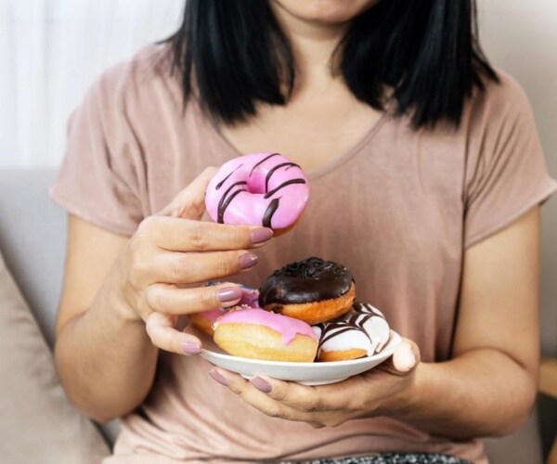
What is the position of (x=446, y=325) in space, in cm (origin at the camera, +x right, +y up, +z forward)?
(25, -14, 113)

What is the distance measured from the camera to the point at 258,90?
108 cm

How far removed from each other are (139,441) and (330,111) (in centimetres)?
53

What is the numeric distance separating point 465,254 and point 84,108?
579 millimetres

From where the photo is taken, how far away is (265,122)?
1.09 meters

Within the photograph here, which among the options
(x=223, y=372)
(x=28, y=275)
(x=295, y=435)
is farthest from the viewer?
(x=28, y=275)

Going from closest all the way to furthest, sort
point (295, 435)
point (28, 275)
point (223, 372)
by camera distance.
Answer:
1. point (223, 372)
2. point (295, 435)
3. point (28, 275)

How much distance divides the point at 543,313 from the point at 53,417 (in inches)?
40.0

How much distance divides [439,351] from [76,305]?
534mm

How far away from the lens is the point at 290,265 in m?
0.80

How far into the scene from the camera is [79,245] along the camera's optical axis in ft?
3.47

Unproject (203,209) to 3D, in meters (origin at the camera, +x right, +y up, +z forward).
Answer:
(-0.08, 0.02, 0.82)

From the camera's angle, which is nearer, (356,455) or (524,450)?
(356,455)

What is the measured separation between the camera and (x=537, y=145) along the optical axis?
114 centimetres

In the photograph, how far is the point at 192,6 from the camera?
1.08m

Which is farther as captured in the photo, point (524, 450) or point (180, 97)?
point (524, 450)

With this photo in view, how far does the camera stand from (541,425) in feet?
5.38

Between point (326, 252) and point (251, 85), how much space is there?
0.26 meters

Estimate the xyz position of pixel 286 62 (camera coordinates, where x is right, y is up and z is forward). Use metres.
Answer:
(0.01, 0.24, 1.10)

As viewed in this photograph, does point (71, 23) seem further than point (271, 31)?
Yes

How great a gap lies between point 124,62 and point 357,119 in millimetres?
350

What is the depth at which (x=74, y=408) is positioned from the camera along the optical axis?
118cm

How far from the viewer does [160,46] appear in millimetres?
1153
